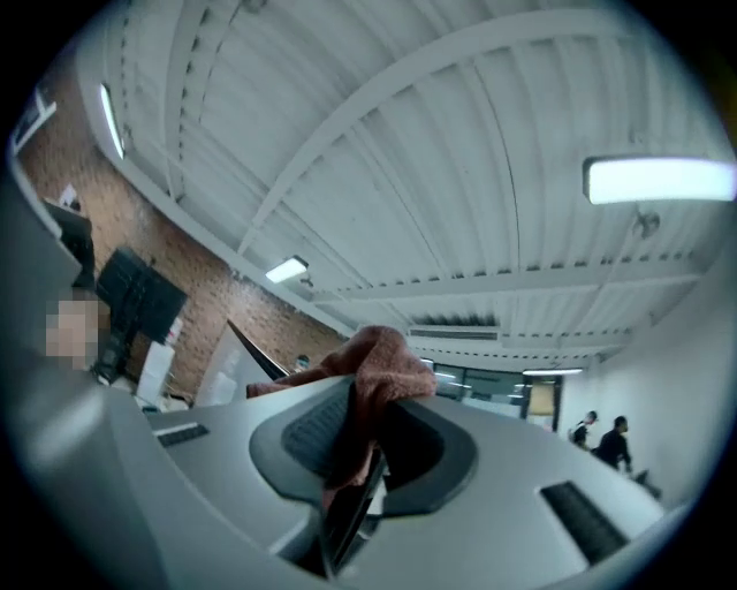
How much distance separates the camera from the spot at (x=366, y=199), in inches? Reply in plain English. The camera is separated from the spot at (x=366, y=199) by 50.0in.
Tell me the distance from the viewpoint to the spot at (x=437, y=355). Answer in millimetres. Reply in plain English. From the viewpoint of this photo, the spot at (x=437, y=355) is 4664mm away.
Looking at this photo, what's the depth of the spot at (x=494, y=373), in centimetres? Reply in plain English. In camera coordinates, the spot at (x=494, y=373) has a depth of 361.5cm.
